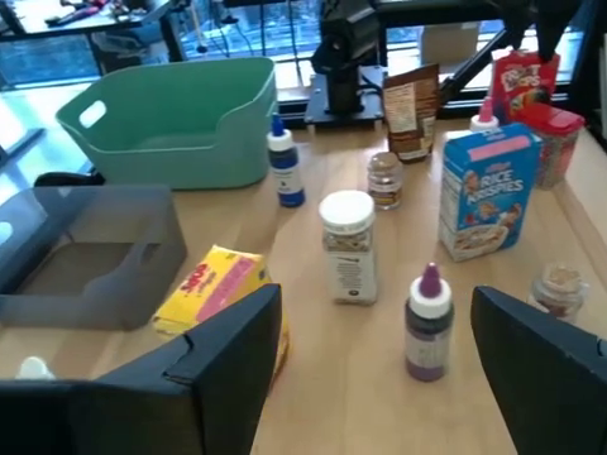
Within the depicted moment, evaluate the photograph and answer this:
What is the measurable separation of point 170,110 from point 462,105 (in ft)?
1.54

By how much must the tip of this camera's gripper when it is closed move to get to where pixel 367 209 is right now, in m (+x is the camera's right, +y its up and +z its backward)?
(0.034, 0.035, -0.225)

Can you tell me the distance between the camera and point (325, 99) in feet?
2.29

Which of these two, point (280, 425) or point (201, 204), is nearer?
point (280, 425)

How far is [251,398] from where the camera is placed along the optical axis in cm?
8.3

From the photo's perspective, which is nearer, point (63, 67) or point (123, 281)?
point (123, 281)

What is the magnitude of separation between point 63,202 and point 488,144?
47.3cm

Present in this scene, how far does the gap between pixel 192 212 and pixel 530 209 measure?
0.42 m

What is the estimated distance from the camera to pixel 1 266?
1.548ft

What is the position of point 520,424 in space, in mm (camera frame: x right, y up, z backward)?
(44, -40, -79)

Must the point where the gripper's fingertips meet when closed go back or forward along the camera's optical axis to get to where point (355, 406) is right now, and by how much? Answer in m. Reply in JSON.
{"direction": "forward", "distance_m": 0.212}

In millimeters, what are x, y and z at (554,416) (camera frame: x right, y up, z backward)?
(44, -33, -67)

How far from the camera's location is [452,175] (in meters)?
0.36

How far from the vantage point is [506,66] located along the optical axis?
19.06 inches

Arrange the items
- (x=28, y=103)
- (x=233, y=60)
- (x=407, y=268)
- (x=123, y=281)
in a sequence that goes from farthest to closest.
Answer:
(x=28, y=103)
(x=233, y=60)
(x=407, y=268)
(x=123, y=281)

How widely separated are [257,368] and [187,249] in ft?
1.39

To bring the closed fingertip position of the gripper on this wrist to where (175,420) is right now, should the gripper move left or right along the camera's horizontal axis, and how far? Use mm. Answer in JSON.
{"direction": "left", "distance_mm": 36}

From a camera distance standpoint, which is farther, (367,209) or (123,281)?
(123,281)

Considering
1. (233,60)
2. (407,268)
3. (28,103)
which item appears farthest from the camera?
(28,103)

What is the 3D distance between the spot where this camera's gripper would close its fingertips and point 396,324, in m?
0.28

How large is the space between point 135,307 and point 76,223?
0.19 metres

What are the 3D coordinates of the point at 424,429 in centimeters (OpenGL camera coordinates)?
(9.1, -15.1, -29.8)

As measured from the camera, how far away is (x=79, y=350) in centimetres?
41.0

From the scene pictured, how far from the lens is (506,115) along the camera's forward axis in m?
0.50

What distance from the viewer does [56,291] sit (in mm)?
481

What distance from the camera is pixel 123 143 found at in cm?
66.6

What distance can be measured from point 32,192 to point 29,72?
4.03 m
